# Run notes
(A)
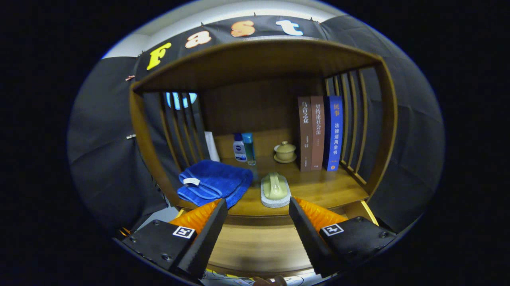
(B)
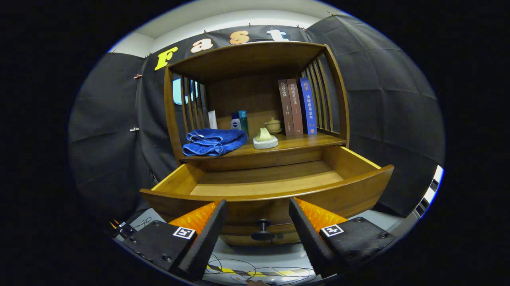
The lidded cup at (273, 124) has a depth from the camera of 0.56 meters.
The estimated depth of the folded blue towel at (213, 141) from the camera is 0.39 meters.
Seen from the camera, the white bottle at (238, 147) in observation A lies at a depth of 0.52 meters.
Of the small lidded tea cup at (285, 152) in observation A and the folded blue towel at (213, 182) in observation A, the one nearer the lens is the folded blue towel.
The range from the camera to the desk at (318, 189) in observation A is 0.31 meters.
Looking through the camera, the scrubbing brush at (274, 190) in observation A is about 0.28 meters away.
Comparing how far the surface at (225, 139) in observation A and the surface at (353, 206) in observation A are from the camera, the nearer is the surface at (353, 206) in observation A.
